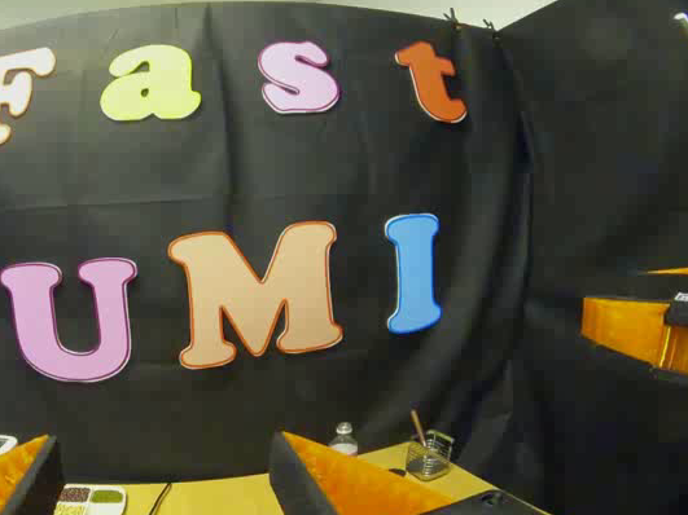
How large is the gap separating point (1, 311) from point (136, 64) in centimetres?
70.8

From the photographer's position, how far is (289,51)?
0.880 meters

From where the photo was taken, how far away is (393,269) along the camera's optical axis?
0.927 meters

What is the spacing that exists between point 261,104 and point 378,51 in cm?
38.0

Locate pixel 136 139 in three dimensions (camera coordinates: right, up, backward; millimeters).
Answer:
(-410, 286, -741)

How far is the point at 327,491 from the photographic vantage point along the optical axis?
0.106 m

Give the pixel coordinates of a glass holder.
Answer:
(430,454)

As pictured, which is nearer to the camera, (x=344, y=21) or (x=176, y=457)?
(x=176, y=457)

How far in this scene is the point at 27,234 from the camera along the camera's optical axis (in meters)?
0.642

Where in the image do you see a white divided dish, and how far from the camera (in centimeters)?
(90,501), 58.4 centimeters

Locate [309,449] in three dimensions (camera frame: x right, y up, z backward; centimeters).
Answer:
(-0.6, -7.5, -13.2)

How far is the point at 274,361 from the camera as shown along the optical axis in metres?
0.821

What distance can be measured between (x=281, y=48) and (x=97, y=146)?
0.514 m

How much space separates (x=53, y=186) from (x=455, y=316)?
97.4cm

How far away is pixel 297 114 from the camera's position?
0.864 metres

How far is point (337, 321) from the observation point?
0.872 m

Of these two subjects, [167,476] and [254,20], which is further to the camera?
[254,20]

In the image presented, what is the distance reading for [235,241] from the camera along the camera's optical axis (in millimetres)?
787

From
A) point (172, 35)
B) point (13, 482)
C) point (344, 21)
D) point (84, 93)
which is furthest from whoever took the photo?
point (344, 21)
